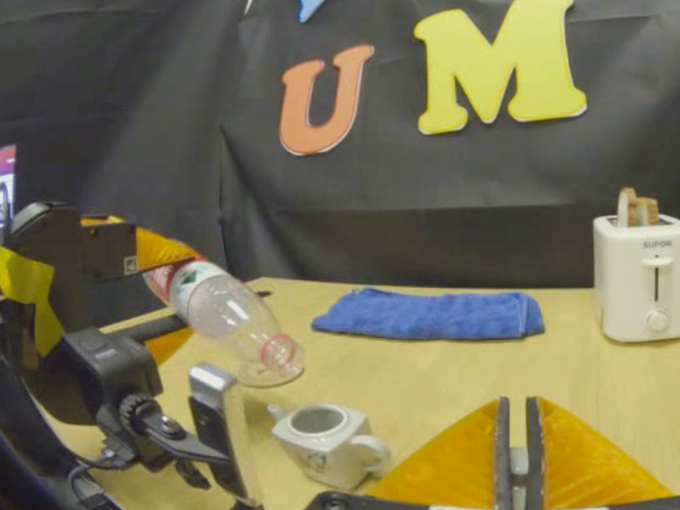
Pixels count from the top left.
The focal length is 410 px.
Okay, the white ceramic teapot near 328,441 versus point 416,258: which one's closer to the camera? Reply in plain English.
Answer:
Between the white ceramic teapot near 328,441 and point 416,258, the one more in the foreground is the white ceramic teapot near 328,441.
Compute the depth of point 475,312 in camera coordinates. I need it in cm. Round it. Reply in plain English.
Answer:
From where the picture was taken, point 475,312 is about 61 cm away.
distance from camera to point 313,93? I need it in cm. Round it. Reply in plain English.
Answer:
The distance from the camera to point 313,93 comes out to 115 cm.
